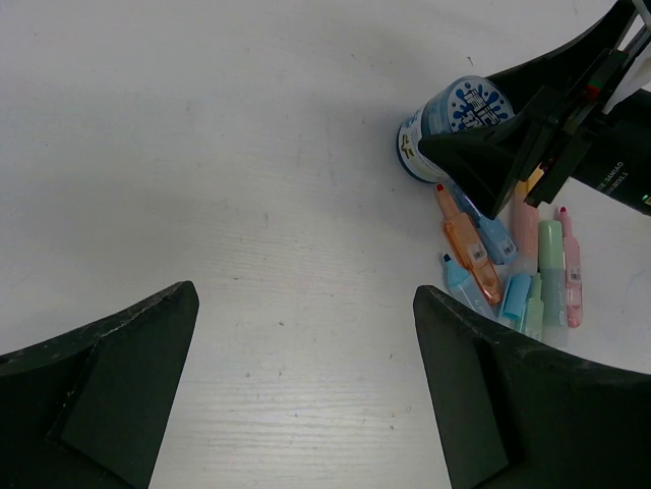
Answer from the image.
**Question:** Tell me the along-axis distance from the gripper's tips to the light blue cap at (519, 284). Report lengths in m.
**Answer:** 0.116 m

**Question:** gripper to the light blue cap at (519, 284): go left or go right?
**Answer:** right

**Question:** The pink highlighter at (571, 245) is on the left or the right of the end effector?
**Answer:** right

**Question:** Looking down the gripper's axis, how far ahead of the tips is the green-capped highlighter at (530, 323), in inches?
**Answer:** 3.7 in

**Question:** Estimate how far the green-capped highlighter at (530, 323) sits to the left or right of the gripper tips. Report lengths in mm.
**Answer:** right 197 mm

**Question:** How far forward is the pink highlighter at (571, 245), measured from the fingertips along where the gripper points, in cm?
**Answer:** 16.5 cm

